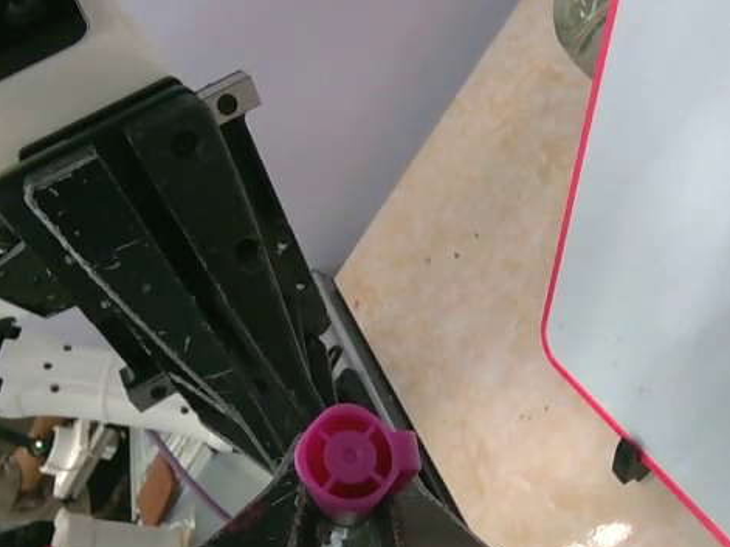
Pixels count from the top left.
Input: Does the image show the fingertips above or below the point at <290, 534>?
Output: above
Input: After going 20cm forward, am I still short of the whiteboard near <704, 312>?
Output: no
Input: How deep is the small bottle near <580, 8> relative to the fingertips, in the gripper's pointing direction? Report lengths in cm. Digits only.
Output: 33.2
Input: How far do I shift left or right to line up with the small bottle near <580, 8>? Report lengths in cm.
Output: right: 13.8
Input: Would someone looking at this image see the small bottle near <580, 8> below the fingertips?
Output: no
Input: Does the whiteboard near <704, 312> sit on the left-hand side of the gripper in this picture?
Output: no
